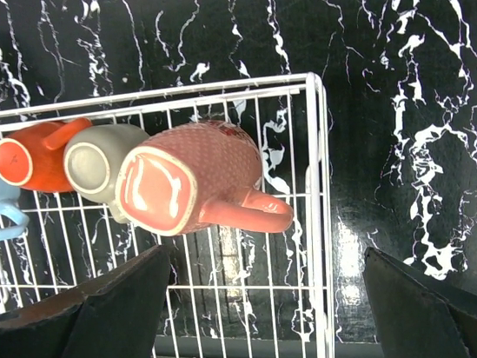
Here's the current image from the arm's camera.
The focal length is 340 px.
(1) with the salmon-pink mug at (192, 178) as reference, is the dish rack at (228, 271) up or down in the image
Solution: down
(2) If the robot picked up the orange-red mug at (28, 156) and carried it over to the dish rack at (228, 271), would it move up or down in the image?
Solution: down
(3) With the orange-red mug at (28, 156) as the goal, is the required motion of the salmon-pink mug at (192, 178) to the left or to the right in the image?
Solution: left
(4) In what sideways direction, relative to this photo, does the light blue mug at (3, 195) have to be moved to line up with the gripper?
Solution: right
(5) Which horizontal direction in the frame leads the dish rack at (228, 271) to the light blue mug at (3, 195)?
Solution: left
(6) Would the gripper's fingertips stop short of the dish rack at (228, 271) on a forward move of 200 mm?
Solution: no
